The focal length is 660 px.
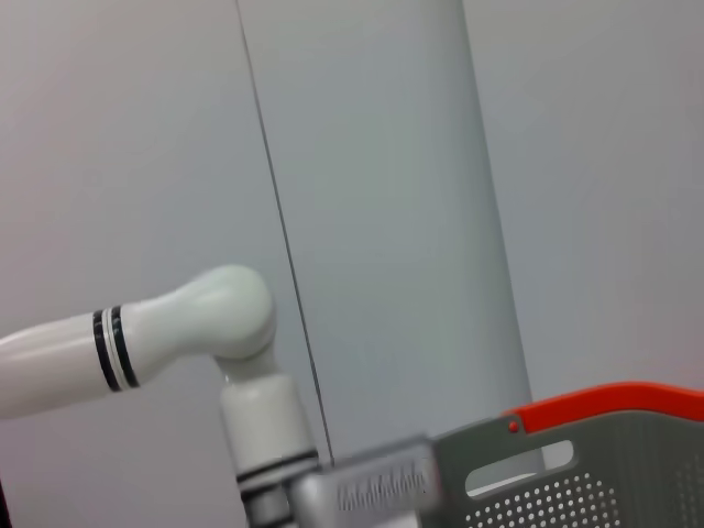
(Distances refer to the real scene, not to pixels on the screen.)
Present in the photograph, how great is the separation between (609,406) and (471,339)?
297 millimetres

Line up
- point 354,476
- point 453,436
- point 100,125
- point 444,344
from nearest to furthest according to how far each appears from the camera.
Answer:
point 354,476
point 453,436
point 100,125
point 444,344

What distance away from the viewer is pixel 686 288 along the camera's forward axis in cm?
59.3

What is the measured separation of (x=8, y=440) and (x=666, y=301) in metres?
0.737

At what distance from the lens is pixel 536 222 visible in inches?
31.39

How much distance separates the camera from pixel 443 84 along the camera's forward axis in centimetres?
84.1

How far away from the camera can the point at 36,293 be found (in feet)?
2.534

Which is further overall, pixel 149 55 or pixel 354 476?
pixel 149 55

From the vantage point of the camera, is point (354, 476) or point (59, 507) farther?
point (59, 507)

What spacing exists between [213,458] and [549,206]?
0.511m

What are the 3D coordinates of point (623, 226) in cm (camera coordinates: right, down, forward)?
(25.9, -4.2, 65.8)

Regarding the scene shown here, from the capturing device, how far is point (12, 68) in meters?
0.738

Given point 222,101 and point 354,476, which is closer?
point 354,476

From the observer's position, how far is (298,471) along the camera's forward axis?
47.7cm

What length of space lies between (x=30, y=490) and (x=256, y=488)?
0.467 metres

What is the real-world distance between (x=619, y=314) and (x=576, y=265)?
7.6 centimetres

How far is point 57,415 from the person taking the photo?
0.801 meters

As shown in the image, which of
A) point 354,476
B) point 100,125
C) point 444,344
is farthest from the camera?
point 444,344

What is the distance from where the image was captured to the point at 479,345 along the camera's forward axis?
90.6 centimetres

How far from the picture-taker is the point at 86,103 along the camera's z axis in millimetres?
757

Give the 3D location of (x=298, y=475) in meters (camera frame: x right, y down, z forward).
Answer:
(-0.043, 0.147, 0.476)

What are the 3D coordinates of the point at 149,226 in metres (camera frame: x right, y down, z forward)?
(-0.247, -0.050, 0.788)

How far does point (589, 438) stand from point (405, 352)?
312 mm
